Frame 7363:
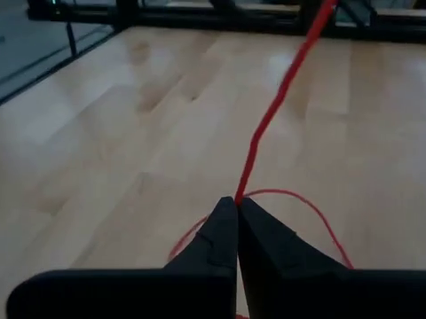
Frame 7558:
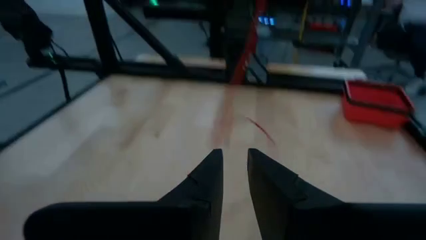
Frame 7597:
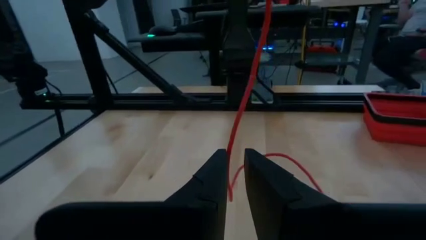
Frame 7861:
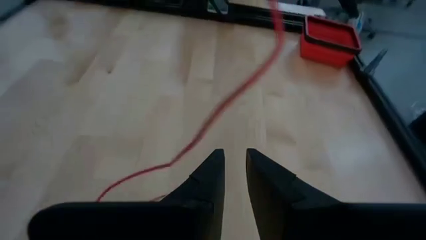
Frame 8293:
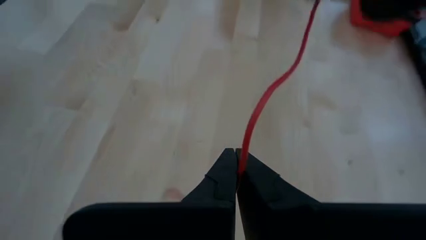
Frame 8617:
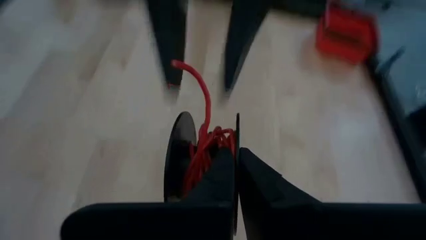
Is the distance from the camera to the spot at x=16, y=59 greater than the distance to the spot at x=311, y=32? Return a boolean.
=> false
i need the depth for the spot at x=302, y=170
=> 30.9 cm
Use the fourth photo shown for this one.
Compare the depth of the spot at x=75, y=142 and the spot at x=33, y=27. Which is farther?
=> the spot at x=33, y=27
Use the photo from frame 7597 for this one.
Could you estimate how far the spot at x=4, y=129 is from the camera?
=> 213.8 cm
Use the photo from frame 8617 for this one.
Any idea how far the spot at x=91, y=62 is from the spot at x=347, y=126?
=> 44.1 cm
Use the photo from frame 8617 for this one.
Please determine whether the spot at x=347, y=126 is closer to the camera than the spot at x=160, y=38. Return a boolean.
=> false
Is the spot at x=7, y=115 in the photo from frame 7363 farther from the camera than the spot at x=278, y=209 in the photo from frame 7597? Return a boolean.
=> true
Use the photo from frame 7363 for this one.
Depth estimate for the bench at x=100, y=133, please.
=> 30.6 cm
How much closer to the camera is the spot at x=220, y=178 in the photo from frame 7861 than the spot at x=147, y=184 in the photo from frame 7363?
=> 17.3 cm
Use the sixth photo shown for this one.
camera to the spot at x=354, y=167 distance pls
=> 32.5 cm
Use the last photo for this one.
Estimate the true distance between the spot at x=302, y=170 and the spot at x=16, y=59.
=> 46.5 cm
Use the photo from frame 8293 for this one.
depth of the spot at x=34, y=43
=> 30.7 cm
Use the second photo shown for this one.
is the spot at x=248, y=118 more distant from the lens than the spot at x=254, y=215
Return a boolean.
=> true
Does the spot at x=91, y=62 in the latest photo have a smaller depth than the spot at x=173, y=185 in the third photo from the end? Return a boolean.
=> false
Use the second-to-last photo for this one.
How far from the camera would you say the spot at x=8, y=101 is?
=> 25.7 cm
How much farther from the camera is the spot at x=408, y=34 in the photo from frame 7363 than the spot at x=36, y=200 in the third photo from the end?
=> 21.0 cm
